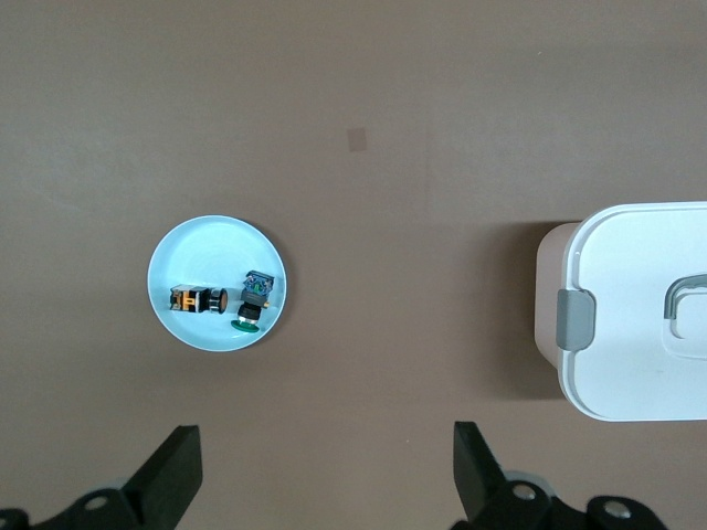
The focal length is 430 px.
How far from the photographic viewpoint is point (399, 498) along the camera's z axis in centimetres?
63.5

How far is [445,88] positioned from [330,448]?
20.70 inches

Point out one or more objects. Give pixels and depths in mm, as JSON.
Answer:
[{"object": "white lidded box", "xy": [630, 320], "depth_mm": 442}, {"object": "pale blue plate", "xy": [204, 248], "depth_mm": 580}, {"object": "orange switch", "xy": [197, 299], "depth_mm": 551}]

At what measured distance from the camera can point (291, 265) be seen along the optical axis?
58.7cm

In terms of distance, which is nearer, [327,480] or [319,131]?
[319,131]

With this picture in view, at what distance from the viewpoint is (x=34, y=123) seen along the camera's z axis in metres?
0.557

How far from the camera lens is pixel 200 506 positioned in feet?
2.071

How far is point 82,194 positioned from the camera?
0.570 metres

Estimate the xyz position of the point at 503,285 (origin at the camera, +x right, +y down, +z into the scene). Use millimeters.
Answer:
(203, 22, 594)

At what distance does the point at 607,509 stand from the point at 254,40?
60.2cm

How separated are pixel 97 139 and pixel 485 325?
0.582 meters

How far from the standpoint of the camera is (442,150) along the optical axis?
22.39 inches

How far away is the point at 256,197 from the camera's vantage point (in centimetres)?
57.5

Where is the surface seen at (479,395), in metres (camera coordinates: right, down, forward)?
(0.177, 0.182, 0.615)

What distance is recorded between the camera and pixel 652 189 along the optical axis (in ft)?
1.898

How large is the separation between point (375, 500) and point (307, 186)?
1.542 ft

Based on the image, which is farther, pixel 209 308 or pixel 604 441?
pixel 604 441
